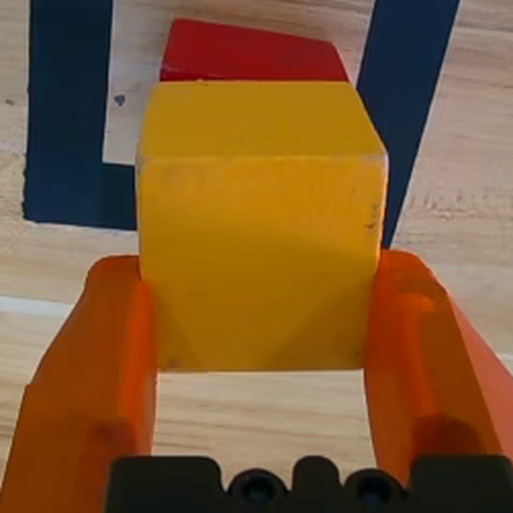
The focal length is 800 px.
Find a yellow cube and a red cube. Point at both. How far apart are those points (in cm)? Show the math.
Yellow cube: at (258, 229), depth ≈ 13.0 cm
Red cube: at (254, 50), depth ≈ 18.5 cm
Offset in the image plane ≈ 4.2 cm
Depth offset = 18.5 − 13.0 = 5.5 cm
Distance = √(offset in the image plane² + depth offset²) = √(4.2² + 5.5²) = 6.9 cm
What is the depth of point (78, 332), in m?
0.120
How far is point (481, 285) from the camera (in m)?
0.230
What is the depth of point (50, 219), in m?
0.221
